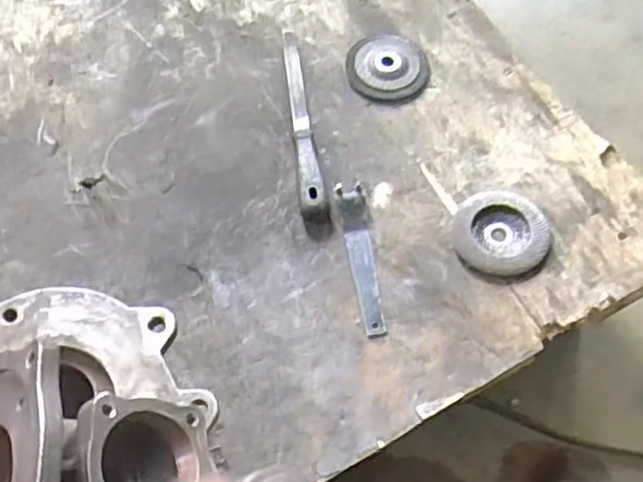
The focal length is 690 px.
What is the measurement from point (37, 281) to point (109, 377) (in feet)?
0.81

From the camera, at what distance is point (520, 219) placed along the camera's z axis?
0.72m

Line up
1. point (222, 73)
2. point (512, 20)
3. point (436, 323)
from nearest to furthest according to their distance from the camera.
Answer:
1. point (436, 323)
2. point (222, 73)
3. point (512, 20)

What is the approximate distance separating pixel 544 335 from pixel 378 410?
0.18m

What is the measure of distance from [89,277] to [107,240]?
0.04 meters

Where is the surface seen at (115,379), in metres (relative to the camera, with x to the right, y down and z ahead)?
(-0.146, 0.098, 0.490)

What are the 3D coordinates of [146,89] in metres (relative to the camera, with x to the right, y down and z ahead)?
(-0.204, -0.177, 0.808)

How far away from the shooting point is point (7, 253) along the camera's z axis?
701mm

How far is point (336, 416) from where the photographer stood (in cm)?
63.1

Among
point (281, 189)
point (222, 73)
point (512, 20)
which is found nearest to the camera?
point (281, 189)

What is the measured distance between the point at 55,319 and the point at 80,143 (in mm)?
316

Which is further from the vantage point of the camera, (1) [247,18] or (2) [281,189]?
(1) [247,18]

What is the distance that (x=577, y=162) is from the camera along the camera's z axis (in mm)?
765

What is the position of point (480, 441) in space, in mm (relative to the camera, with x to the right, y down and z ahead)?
(179, 227, 780)

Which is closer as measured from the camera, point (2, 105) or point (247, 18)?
point (2, 105)

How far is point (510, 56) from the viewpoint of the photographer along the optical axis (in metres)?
0.85

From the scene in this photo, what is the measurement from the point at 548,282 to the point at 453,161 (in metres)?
0.17

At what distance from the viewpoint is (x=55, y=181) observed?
2.426 feet

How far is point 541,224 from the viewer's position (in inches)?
27.91

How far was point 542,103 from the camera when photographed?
0.81m

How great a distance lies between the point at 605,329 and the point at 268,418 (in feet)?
1.49

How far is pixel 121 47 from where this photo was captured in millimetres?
835
